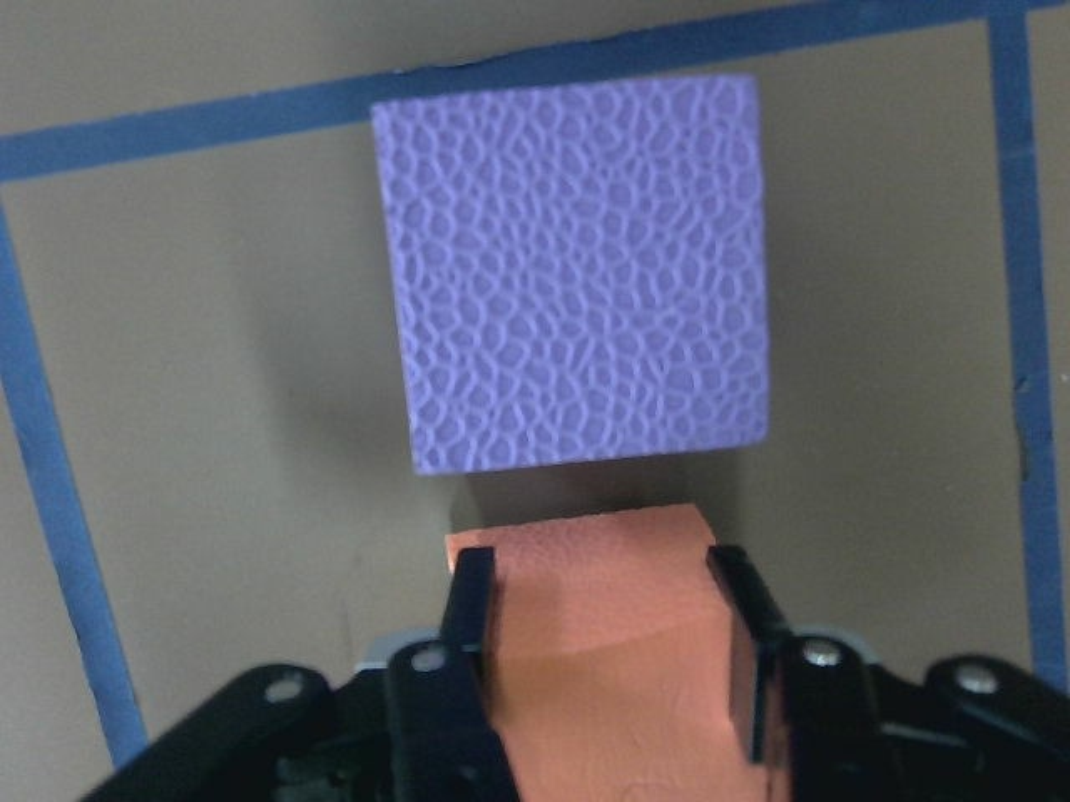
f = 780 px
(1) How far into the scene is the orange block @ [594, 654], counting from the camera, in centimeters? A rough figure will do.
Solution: approx. 13 centimeters
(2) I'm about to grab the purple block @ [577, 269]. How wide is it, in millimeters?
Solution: approx. 59 millimeters
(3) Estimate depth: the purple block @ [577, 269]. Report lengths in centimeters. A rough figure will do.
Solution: approx. 12 centimeters
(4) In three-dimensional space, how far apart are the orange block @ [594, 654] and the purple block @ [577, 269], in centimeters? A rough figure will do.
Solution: approx. 6 centimeters
